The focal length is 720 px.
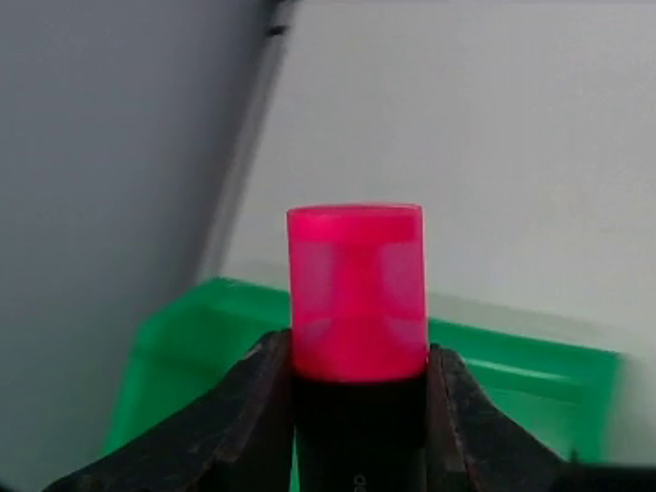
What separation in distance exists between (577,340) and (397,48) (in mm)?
225

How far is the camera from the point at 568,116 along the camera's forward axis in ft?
1.334

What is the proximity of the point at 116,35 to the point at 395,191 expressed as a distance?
0.188 meters

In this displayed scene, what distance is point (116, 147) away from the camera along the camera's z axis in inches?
17.63

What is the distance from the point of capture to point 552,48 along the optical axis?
42.4 cm

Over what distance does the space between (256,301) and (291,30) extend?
0.218 metres

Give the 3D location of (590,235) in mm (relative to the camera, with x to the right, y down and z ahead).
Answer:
(142, -6, 380)

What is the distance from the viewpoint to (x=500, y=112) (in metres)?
0.427

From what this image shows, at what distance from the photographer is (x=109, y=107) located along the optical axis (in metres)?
0.440

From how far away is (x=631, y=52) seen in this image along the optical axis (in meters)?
0.401

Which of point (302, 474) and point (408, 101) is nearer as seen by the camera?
point (302, 474)

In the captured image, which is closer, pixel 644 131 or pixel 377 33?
pixel 644 131

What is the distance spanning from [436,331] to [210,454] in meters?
0.285

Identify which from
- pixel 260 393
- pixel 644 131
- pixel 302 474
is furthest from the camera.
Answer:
pixel 644 131

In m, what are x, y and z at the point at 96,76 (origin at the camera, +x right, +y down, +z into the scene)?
(-0.132, -0.097, 0.430)

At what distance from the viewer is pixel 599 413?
0.304 metres

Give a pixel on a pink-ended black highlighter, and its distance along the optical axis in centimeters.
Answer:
(355,300), 13.1 centimeters

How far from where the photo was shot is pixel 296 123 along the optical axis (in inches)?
19.38
